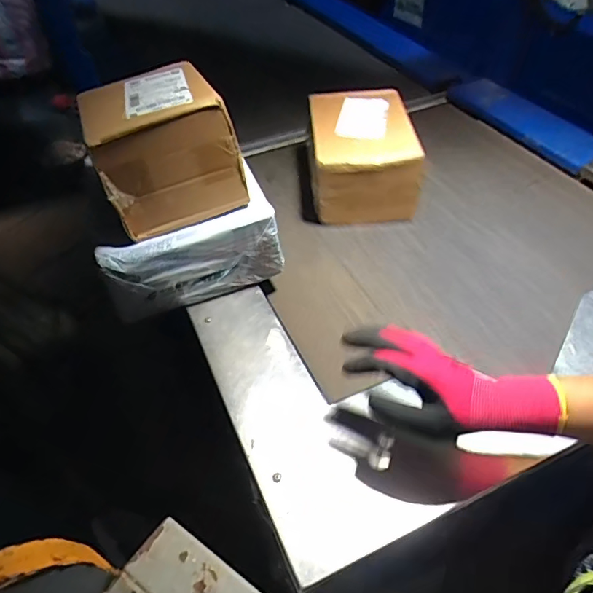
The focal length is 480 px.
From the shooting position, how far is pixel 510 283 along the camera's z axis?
711 millimetres

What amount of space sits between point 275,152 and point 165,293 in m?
0.48

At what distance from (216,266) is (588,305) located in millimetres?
491

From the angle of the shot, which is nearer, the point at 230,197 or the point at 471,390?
the point at 471,390

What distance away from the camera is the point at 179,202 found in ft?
1.92

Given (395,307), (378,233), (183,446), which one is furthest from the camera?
(183,446)

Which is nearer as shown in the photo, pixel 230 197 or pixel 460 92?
pixel 230 197

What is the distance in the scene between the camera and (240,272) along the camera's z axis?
658mm

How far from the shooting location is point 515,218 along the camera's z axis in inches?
30.91

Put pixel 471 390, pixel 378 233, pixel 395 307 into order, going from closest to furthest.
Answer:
1. pixel 471 390
2. pixel 395 307
3. pixel 378 233

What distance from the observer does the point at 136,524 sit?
131.0cm

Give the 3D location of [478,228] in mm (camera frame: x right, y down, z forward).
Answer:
(296, -111, 782)

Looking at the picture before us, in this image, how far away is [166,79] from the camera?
0.60 m

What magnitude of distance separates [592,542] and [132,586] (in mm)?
501

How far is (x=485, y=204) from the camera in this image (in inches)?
32.28

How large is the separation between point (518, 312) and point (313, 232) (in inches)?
13.51

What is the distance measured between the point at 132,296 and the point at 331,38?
1398 millimetres

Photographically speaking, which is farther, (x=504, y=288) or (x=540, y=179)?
(x=540, y=179)

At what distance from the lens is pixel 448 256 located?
29.72 inches

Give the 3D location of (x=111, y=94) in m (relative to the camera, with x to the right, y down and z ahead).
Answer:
(-0.226, -0.246, 0.584)

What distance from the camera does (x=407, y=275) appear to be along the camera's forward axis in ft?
2.42

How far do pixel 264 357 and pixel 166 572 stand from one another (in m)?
0.25

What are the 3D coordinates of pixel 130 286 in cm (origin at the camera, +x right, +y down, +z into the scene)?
(-20.9, -1.2, 60.5)
